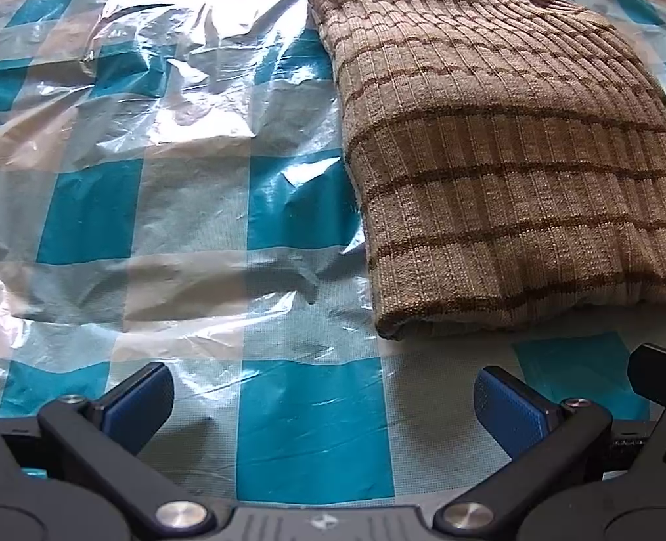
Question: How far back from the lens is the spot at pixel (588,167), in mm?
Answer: The camera is 190 mm from the spot at pixel (588,167).

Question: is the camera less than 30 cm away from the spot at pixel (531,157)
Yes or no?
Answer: Yes.

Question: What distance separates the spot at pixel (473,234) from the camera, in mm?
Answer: 180 mm from the camera.

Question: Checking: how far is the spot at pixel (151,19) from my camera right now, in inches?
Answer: Roughly 12.2 in from the viewpoint.

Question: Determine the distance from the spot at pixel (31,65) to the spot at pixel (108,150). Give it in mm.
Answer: About 124 mm.

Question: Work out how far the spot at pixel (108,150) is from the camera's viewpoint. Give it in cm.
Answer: The depth is 24.2 cm.

